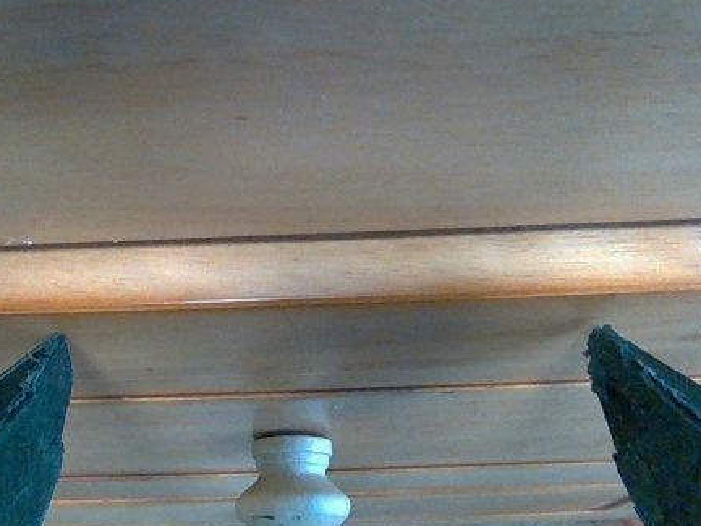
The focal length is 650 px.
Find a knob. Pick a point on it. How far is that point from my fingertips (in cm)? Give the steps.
Where the fingertips would meet: at (318, 348), depth ≈ 10.0 cm
Knob: at (293, 507), depth ≈ 13.3 cm
Ahead = object depth - fingertip depth = 13.3 - 10.0 = 3.3 cm
Right of the fingertips ≈ -0.3 cm
Down from the fingertips ≈ 4.0 cm
Total distance = sqrt(ahead^2 + right^2 + down^2) = sqrt(3.3^2 + (-0.3)^2 + 4.0^2) = 5.2 cm
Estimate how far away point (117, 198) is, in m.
0.078
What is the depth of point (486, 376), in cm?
11.1
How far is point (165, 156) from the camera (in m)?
0.071
